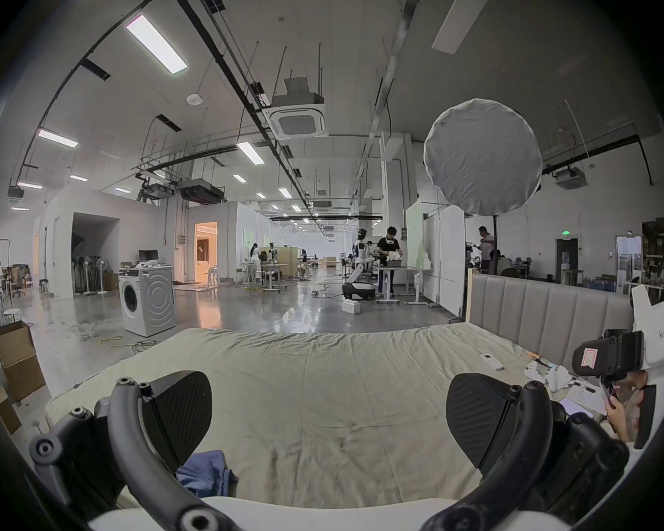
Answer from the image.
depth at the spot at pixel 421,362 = 80.7 centimeters
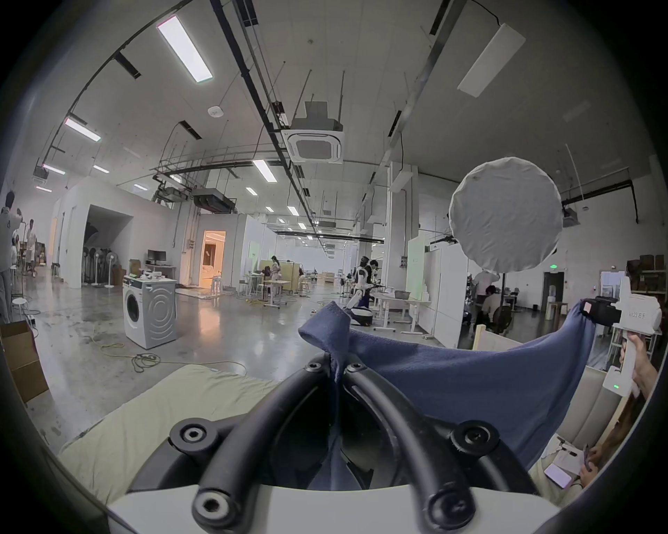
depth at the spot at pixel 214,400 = 71.3 centimeters
